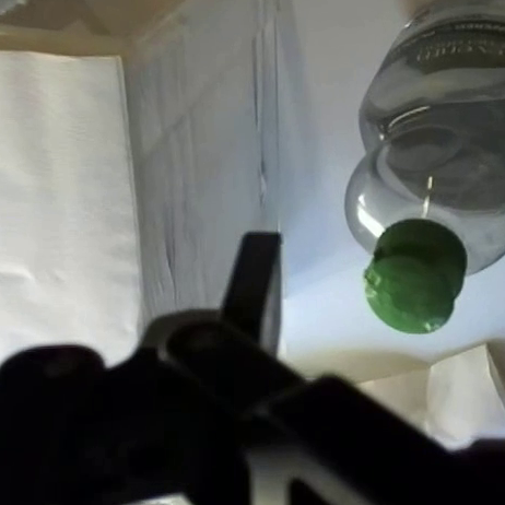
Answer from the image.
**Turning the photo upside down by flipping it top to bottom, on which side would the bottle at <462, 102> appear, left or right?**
right

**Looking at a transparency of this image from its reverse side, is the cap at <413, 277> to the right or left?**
left

